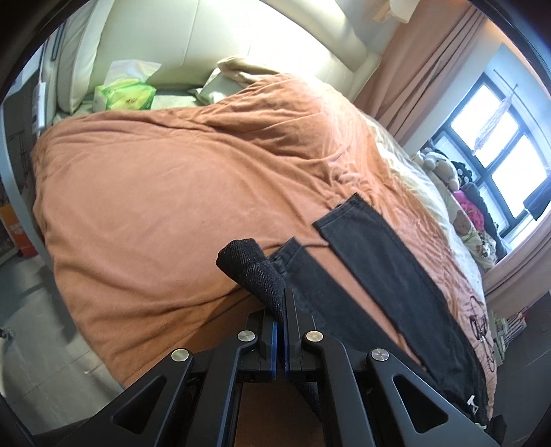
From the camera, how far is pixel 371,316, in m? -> Around 0.295m
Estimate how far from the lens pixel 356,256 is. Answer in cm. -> Around 36.2cm
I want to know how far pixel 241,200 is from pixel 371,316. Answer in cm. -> Around 27.2cm
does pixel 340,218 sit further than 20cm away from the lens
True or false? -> True
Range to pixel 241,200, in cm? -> Around 31.7cm
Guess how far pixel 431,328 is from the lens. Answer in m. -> Around 0.348m
